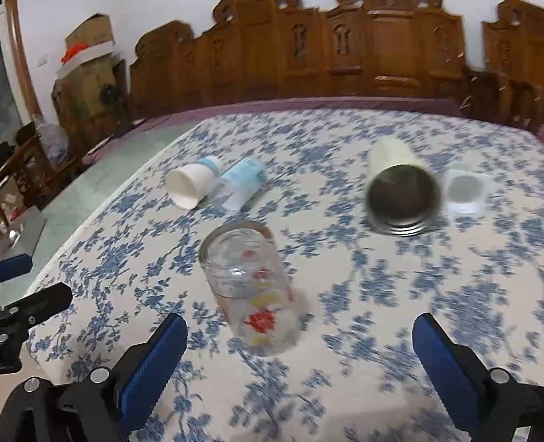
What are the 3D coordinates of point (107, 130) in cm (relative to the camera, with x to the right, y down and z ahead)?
(-115.8, -64.2, 163.0)

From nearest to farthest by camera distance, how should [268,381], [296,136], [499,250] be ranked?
[268,381] → [499,250] → [296,136]

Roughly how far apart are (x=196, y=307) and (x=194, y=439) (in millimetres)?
139

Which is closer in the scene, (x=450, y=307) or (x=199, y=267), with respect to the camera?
(x=450, y=307)

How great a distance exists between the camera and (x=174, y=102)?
1.649 meters

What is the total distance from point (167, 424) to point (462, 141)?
67.4 centimetres

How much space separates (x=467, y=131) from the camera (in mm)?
514

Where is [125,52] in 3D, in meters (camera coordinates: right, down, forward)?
(-1.164, -1.308, 1.654)

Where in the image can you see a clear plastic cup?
(240, 187)

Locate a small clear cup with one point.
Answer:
(462, 189)

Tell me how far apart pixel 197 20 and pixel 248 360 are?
1.831m

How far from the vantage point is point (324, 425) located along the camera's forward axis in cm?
16.4

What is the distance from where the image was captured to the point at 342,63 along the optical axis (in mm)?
1176

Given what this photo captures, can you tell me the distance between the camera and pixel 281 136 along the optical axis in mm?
607

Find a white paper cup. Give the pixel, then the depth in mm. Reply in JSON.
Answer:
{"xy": [190, 185], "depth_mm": 409}

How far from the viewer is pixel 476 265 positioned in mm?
242

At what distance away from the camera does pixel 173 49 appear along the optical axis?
4.865 ft

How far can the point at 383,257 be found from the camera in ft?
0.927

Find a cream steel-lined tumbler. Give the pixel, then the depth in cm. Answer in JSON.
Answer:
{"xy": [401, 192], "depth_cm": 30.8}

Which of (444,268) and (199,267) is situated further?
(199,267)

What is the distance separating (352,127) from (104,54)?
6.583 feet
